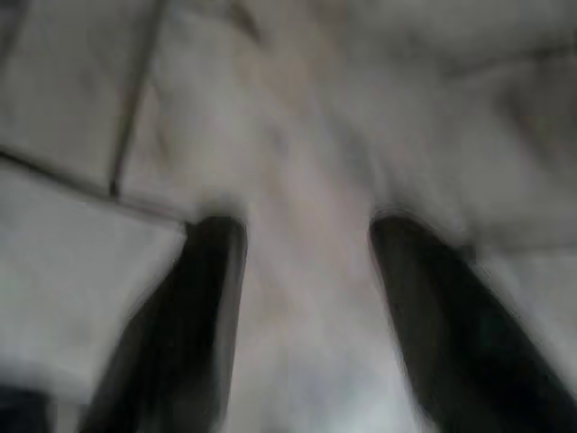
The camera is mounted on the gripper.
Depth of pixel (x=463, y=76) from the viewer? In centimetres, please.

I'd estimate 88.2 centimetres.

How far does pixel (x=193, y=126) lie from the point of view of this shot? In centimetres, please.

It's about 86.2 centimetres away.

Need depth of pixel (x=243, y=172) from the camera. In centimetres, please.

84.5 centimetres.

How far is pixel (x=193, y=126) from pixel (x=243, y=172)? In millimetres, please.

Estimated: 166 millimetres.

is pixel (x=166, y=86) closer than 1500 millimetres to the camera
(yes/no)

yes

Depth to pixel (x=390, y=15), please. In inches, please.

Roughly 33.7 inches.

